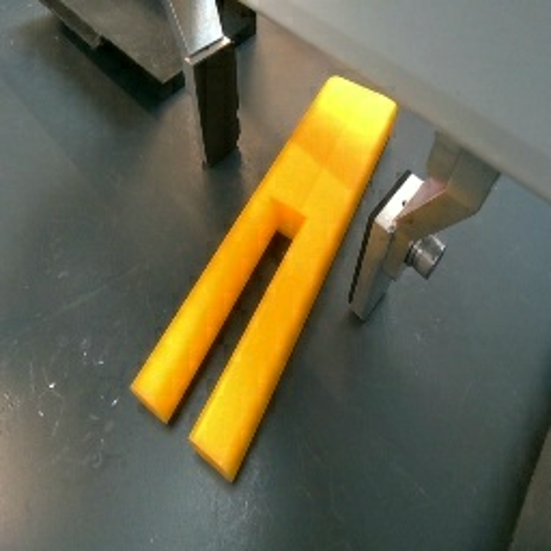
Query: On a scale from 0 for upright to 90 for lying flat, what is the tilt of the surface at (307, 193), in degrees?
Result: 90
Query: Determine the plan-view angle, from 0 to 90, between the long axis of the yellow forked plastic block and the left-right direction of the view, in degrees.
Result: 60
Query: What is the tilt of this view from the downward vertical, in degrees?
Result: 34
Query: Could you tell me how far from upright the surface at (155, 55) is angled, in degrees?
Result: 90
